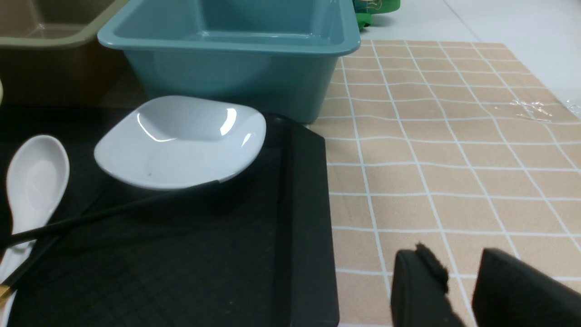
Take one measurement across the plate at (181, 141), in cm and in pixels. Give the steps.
Actual span ≈ 13.3 cm
Edges: (98, 143), (263, 143)
Apparent span = 263 - 98 = 165 px
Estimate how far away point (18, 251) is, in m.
0.27
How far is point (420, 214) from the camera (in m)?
0.33
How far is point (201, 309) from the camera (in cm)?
25.4
